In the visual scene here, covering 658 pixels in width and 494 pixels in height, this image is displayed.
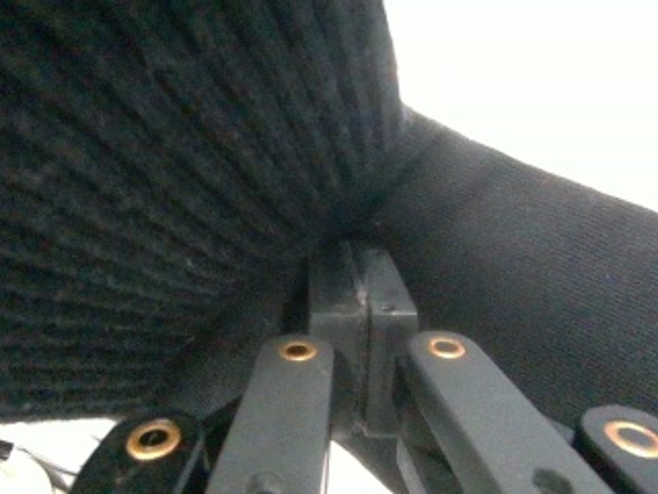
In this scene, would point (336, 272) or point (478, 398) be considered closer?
point (478, 398)

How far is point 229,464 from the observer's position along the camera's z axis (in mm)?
49

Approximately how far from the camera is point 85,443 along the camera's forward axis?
10.24 inches

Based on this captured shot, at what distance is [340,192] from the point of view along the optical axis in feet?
0.34

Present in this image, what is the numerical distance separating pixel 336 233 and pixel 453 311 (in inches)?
1.44

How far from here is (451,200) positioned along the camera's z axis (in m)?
0.12

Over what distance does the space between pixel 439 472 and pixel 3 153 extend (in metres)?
0.08

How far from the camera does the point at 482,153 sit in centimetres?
11.3

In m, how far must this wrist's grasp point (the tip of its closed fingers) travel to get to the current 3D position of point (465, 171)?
0.04

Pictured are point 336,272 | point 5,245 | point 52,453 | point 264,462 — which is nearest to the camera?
point 264,462

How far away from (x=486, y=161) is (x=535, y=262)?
27mm

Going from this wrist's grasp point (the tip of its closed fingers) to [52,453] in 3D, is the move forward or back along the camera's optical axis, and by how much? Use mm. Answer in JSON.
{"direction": "forward", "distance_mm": 158}

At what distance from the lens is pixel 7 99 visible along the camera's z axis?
0.06 metres

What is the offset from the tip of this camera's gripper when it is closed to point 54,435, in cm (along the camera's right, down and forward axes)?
(-17.6, 11.3, 15.9)

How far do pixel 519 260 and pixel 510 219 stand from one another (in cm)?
1.0

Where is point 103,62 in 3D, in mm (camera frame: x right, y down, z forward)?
(-34, -28, 65)

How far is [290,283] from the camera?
113mm

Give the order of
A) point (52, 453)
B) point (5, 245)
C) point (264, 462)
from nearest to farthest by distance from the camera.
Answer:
point (264, 462)
point (5, 245)
point (52, 453)

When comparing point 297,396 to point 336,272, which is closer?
point 297,396

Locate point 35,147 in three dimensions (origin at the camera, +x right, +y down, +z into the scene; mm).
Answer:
(-45, -15, 66)

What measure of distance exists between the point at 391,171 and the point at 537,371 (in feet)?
0.19

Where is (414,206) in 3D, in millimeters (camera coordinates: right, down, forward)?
(23, -11, 121)

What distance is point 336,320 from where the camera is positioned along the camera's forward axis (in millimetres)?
80

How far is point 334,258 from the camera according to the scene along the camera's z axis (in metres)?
0.11

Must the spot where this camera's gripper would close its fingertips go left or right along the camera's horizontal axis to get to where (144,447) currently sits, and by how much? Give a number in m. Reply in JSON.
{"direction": "left", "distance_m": 0.025}

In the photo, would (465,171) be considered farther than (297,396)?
Yes
